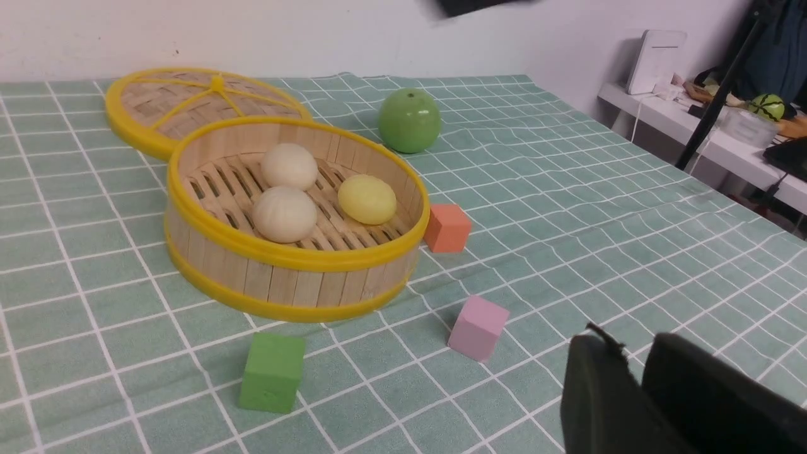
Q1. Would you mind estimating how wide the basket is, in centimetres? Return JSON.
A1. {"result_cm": 20}

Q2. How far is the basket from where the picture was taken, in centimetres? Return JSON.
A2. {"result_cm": 40}

